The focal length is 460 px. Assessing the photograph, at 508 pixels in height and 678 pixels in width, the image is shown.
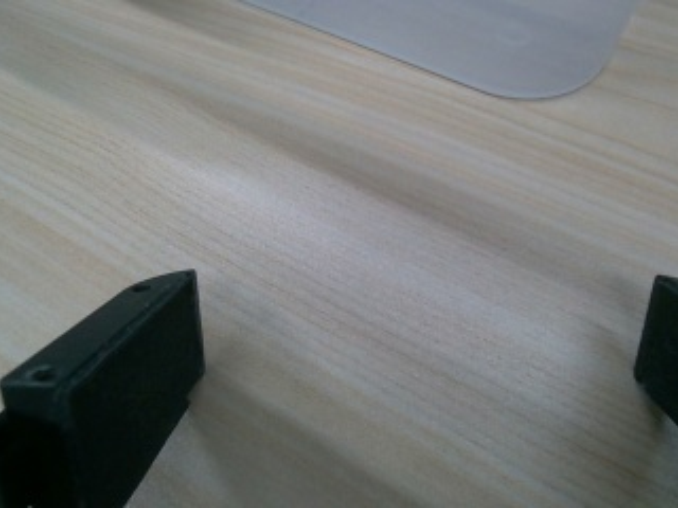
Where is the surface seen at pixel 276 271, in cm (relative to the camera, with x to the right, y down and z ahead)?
(-1.4, 0.4, 10.9)

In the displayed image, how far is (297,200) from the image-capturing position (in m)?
0.12

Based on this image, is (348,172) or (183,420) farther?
(348,172)

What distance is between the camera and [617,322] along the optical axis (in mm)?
98

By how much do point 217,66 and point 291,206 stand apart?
5.7cm

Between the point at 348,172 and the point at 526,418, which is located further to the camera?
the point at 348,172

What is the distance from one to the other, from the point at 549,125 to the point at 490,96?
0.062ft

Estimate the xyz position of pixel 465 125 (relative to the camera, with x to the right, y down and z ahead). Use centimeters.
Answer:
(3.5, -3.6, 12.6)

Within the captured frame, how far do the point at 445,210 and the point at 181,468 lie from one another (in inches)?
3.18

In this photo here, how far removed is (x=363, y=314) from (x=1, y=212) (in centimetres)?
9.5

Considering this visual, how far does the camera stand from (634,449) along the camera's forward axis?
0.282 feet

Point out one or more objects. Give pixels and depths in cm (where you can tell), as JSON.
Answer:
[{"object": "clear plastic box", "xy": [496, 43]}, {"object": "desk", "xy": [348, 236], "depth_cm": 11.2}]

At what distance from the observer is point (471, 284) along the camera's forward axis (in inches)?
4.10

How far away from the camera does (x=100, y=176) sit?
125 mm

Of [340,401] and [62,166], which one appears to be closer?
[340,401]

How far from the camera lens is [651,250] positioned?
105mm

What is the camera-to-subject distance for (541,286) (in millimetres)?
103

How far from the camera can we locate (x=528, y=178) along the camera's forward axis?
117 mm
